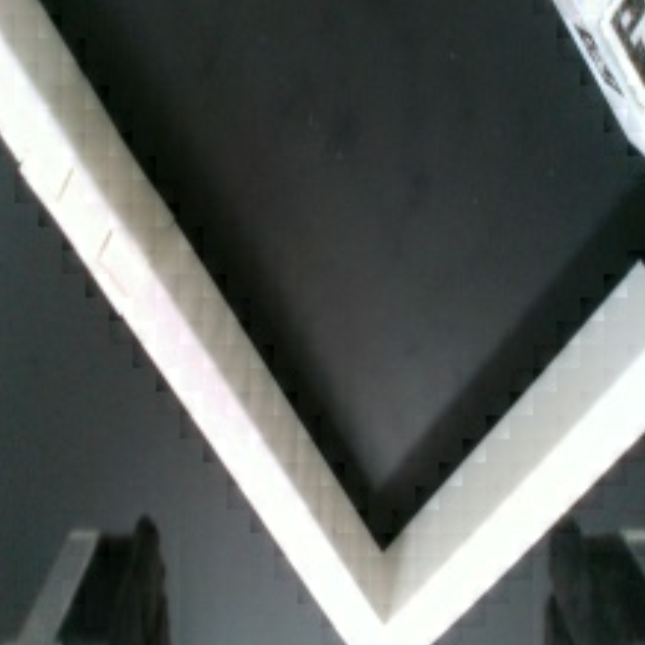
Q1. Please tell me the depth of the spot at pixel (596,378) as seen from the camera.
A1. 20.3 centimeters

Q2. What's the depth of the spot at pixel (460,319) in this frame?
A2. 22.5 centimeters

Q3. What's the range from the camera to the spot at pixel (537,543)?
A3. 25.6 centimeters

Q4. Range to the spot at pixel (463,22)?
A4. 19.0 centimeters

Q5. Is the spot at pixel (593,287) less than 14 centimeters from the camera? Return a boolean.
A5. false

